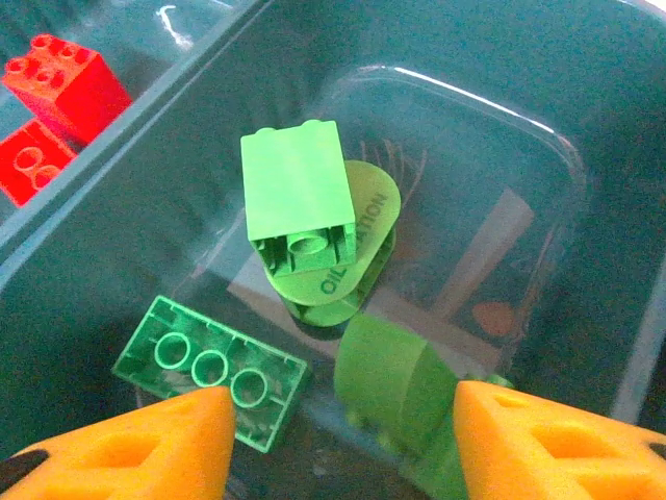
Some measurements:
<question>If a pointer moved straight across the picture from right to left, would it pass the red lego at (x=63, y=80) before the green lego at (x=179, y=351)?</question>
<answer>No</answer>
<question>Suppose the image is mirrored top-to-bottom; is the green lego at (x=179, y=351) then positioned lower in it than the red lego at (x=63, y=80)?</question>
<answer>No</answer>
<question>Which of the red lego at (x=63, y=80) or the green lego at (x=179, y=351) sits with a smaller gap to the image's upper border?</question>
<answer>The red lego</answer>
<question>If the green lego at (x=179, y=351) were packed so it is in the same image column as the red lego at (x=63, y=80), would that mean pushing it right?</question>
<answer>No</answer>
